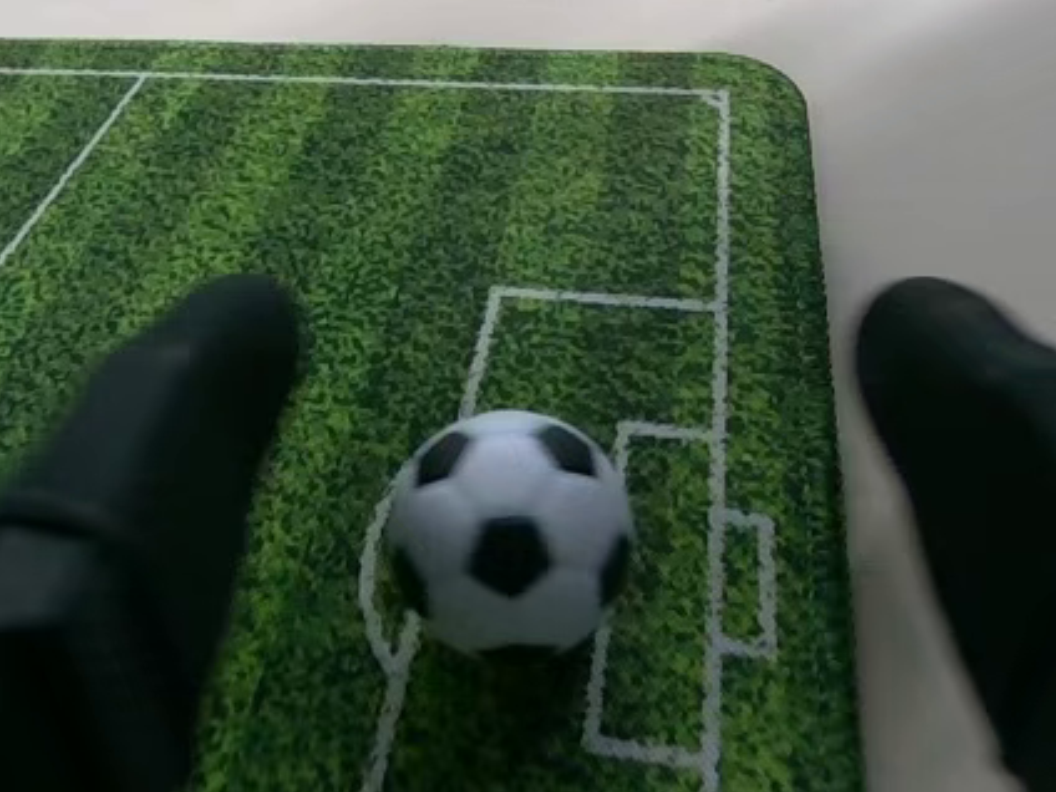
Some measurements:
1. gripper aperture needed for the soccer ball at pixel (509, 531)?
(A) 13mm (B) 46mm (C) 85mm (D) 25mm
(D)
